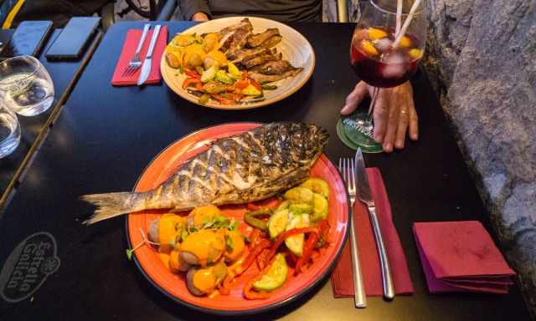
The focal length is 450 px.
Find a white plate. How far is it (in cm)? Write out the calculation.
Pixel: (286, 47)
Endpoints: (160, 70), (314, 55)
Span in pixels = sqrt((314 - 160)**2 + (70 - 55)**2) = 155 px
Physical span ~ 28.1 cm
Depth = focal length * physical span / span in pixels = 450 * 28.1 / 155 = 81.6 cm
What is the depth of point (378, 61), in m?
0.583
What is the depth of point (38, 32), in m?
0.908
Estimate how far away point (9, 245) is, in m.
0.567
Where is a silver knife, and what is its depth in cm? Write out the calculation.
Pixel: (375, 225)
Endpoints: (358, 150), (392, 298)
Span in pixels = sqrt((392 - 358)**2 + (298 - 150)**2) = 152 px
Physical span ~ 19.6 cm
Depth = focal length * physical span / span in pixels = 450 * 19.6 / 152 = 58.0 cm
